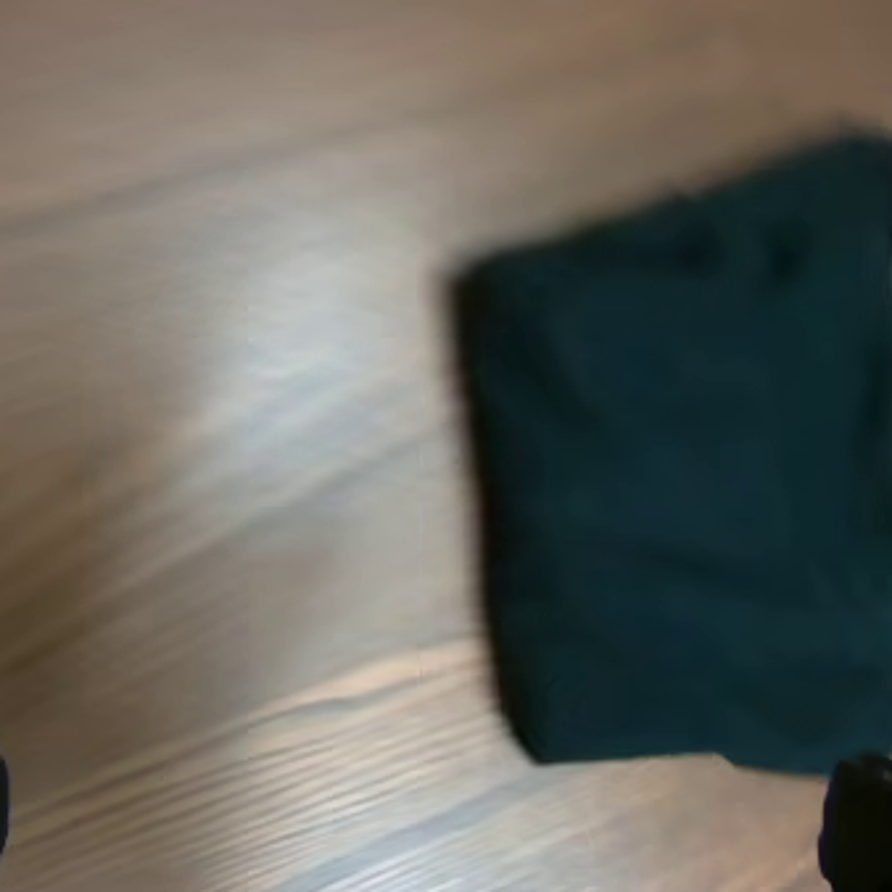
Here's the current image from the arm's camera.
forward distance from the fingertips along the gripper's axis to the dark cloth located at [719, 597] ... 9.9 in
left or right from the gripper to the dark cloth located at [719, 597] ... right
